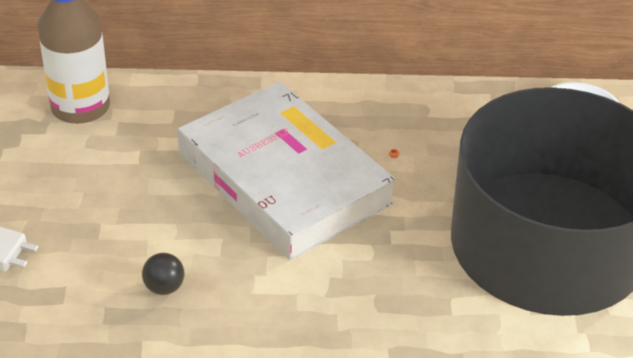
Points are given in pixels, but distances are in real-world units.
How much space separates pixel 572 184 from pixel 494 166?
0.282 ft

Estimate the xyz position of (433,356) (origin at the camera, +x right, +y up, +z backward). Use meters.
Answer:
(0.105, -0.160, -1.115)

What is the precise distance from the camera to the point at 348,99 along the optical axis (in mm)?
1377

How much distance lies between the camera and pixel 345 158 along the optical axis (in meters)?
1.25

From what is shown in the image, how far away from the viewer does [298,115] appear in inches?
51.26

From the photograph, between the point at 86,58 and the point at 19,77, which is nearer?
the point at 86,58

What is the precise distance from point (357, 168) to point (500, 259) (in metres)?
0.19

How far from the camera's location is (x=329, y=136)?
1279mm

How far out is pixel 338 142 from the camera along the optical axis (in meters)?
1.27

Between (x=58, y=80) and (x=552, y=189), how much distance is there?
1.727ft

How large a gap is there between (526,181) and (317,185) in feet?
0.73

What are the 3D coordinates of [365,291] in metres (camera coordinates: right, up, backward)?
(0.046, -0.106, -1.170)

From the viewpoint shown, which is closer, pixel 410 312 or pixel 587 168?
pixel 410 312

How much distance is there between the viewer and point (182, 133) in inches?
50.31

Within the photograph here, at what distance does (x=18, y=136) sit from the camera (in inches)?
51.85

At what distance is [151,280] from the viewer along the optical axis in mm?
1135

